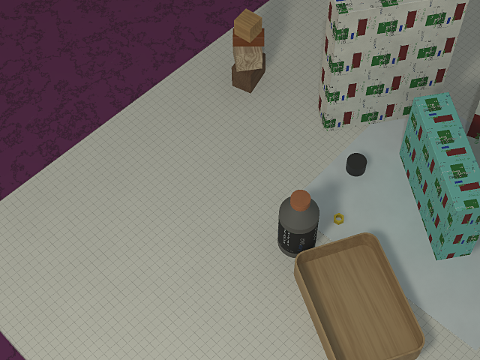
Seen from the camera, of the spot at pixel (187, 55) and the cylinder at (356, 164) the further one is the spot at pixel (187, 55).
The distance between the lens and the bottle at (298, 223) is 1.26 m.
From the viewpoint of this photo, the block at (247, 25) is 1.40 m away.
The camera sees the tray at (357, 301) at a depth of 1.30 m.
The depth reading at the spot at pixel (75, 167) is 1.44 m.
